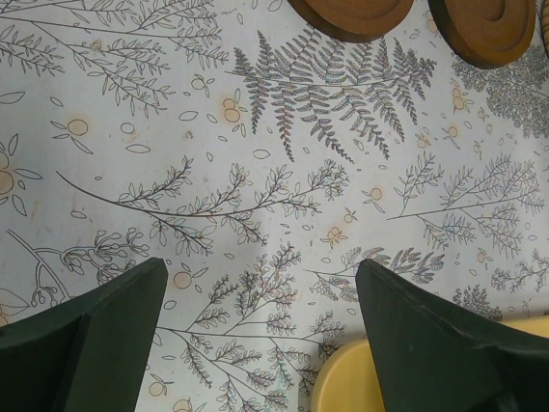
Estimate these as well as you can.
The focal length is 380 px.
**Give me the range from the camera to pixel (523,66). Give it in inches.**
That's 12.7 inches.

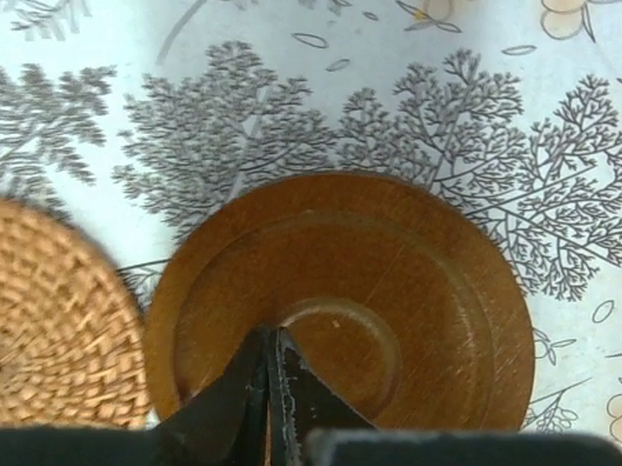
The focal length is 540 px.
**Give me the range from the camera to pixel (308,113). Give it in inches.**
That's 5.9 inches.

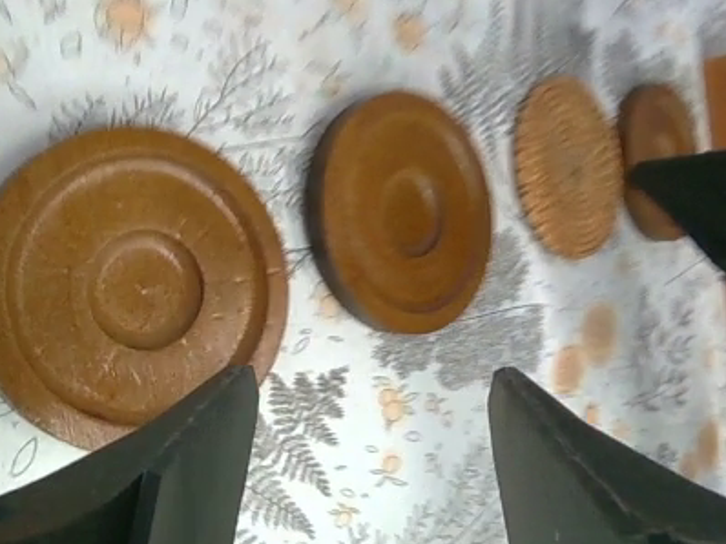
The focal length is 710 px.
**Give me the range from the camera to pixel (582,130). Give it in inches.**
That's 16.6 inches.

